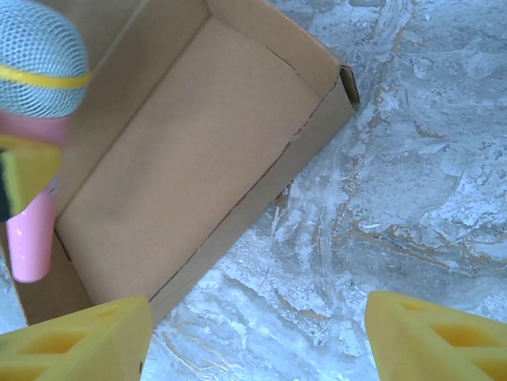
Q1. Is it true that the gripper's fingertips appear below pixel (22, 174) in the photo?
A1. Yes.

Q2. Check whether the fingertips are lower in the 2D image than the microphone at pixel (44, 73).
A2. Yes.

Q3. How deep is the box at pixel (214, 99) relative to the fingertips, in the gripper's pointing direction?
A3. Approx. 0.196 metres.

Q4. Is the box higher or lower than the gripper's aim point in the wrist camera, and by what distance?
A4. 0.031 metres up.

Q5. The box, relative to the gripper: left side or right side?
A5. Left.

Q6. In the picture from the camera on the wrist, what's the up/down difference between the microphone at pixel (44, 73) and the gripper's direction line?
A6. 0.059 metres up.

